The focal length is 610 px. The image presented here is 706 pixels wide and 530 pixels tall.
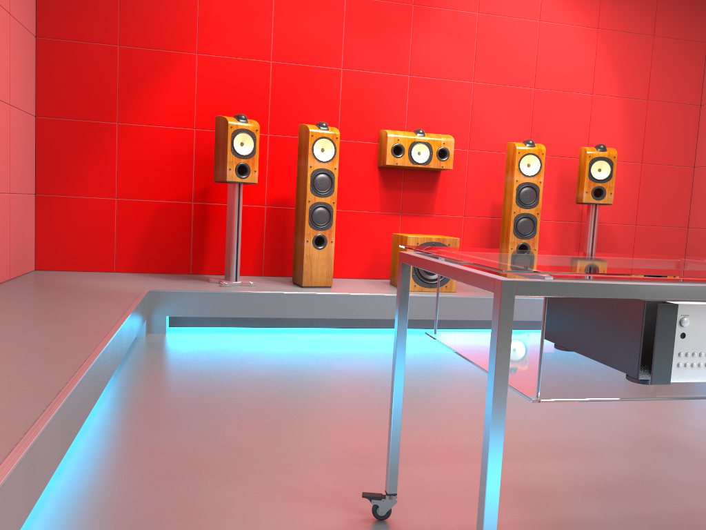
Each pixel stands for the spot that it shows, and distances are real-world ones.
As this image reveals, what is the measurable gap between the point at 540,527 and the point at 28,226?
357cm

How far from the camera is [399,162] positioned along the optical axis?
14.0 feet

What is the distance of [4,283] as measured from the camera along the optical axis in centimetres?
340

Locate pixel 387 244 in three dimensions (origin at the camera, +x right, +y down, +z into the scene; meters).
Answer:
(0.26, -0.15, 4.55)

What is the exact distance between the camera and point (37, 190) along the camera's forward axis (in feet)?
13.1

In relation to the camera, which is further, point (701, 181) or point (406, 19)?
point (701, 181)

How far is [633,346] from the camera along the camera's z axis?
1.11 m

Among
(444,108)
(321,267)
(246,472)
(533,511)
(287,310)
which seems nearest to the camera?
(533,511)

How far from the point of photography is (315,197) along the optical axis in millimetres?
3841

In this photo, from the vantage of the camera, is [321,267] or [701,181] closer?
[321,267]

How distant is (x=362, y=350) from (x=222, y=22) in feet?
8.01

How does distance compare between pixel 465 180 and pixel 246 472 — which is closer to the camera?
pixel 246 472

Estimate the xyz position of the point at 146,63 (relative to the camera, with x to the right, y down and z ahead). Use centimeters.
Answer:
(-137, -134, 407)

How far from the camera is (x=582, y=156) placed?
4.38m

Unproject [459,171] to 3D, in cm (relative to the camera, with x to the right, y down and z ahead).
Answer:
(80, -71, 462)

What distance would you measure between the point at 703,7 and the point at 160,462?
5311 mm

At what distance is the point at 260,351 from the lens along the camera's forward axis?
320 cm

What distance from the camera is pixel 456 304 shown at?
3867mm

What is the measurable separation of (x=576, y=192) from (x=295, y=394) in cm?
326

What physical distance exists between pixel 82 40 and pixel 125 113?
52 centimetres

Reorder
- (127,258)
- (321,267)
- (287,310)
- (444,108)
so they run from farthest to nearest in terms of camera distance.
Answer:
(444,108), (127,258), (321,267), (287,310)

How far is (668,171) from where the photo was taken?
16.4 feet

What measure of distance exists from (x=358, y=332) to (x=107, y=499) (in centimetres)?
234
